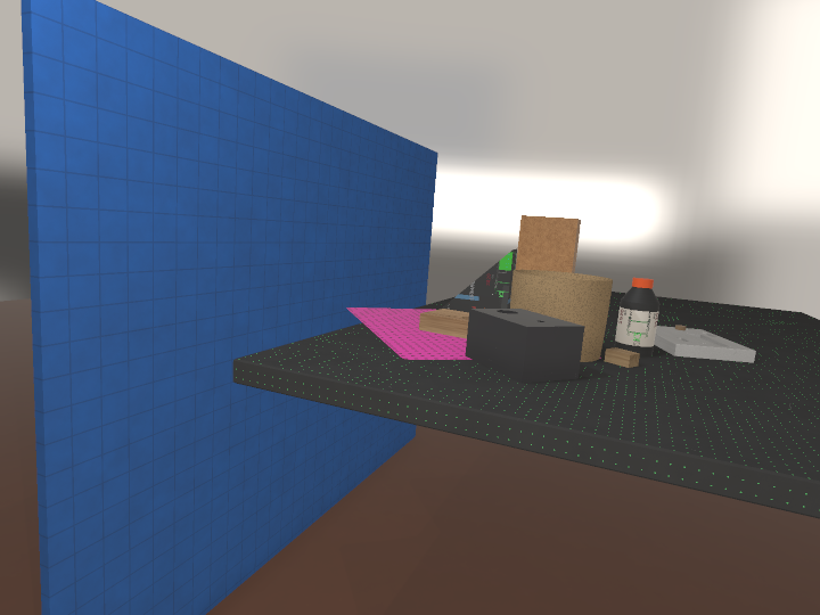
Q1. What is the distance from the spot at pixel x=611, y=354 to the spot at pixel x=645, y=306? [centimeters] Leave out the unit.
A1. 11

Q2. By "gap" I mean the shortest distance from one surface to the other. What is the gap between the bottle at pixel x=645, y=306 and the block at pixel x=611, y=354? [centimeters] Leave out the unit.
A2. 6

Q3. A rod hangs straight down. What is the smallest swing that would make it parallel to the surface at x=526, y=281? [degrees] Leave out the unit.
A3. 0

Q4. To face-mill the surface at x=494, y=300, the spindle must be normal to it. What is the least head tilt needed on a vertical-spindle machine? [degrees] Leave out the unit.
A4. 90

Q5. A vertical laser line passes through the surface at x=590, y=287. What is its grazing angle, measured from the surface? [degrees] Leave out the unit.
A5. 0

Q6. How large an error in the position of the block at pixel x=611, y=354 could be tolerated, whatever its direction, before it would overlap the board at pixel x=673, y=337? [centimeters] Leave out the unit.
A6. 13

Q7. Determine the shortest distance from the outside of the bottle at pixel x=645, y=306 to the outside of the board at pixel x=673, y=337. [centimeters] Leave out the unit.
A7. 3

